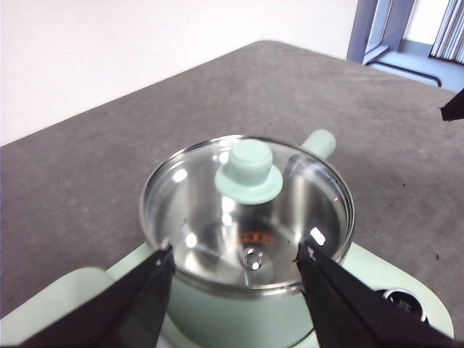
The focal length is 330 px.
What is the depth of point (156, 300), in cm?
10.2
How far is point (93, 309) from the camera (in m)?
0.08
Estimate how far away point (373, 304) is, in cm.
7.9
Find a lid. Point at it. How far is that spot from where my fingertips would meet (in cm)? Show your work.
Where the fingertips would meet: pixel (240, 253), depth ≈ 12.3 cm
Lid: pixel (216, 217), depth ≈ 28.3 cm
Ahead = object depth - fingertip depth = 28.3 - 12.3 = 16.0 cm
Right of the fingertips ≈ -1.9 cm
Down from the fingertips ≈ 0.7 cm
Total distance = √(ahead² + right² + down²) = √(16.0² + (-1.9)² + 0.7²) = 16.1 cm
